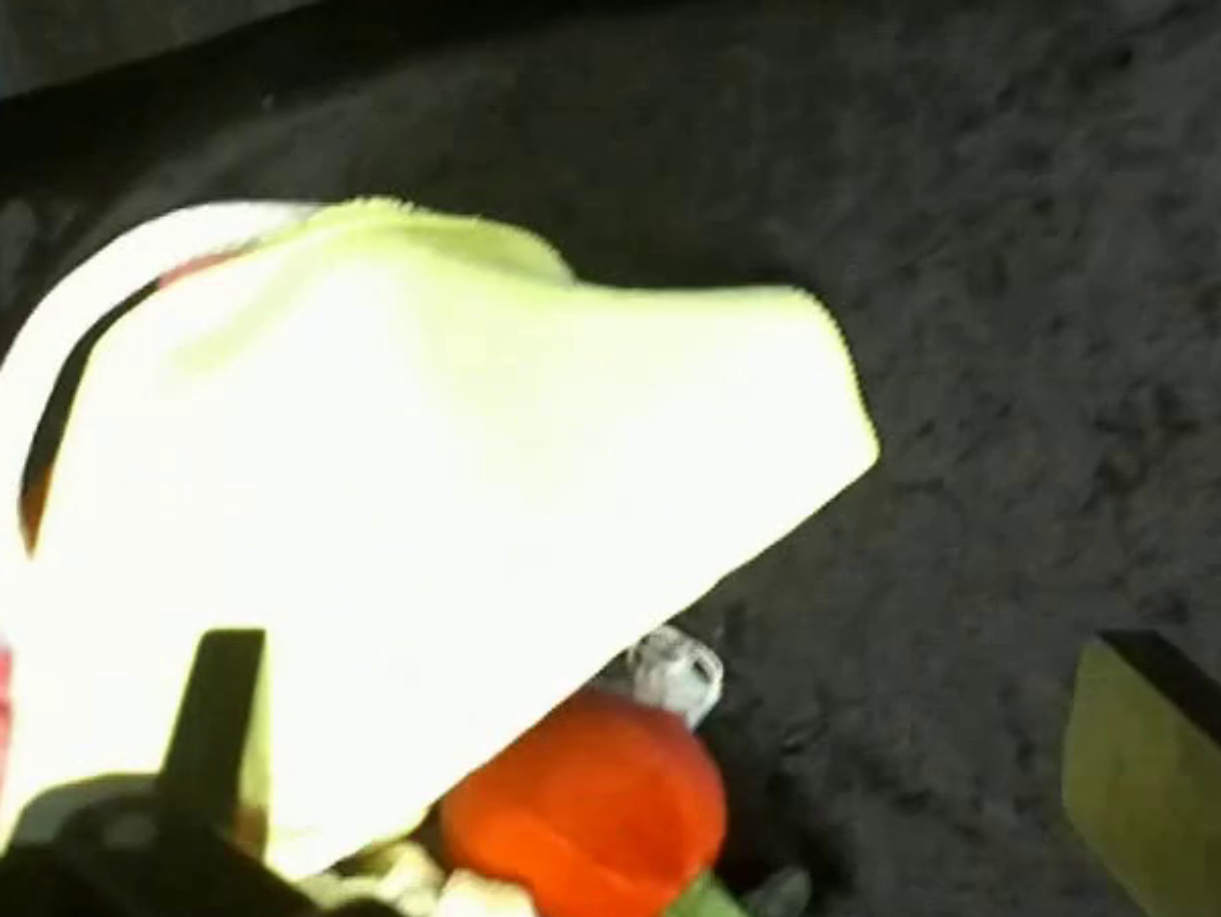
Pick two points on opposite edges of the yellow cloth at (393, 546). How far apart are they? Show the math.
True span: about 18.3 cm
Edges: (48, 500), (710, 589)
Span in pixels = sqrt((710 - 48)^2 + (589 - 500)^2) = 668 px
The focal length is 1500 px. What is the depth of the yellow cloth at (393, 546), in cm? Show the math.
Distance = focal length * true span / span in pixels = 1500 * 18.3 / 668 = 41.1 cm
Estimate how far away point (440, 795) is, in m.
0.440
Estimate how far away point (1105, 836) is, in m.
0.152
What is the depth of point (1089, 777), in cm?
15.7
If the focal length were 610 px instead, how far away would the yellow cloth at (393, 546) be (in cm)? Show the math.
Distance = focal length * true span / span in pixels = 610 * 18.3 / 668 = 16.7 cm
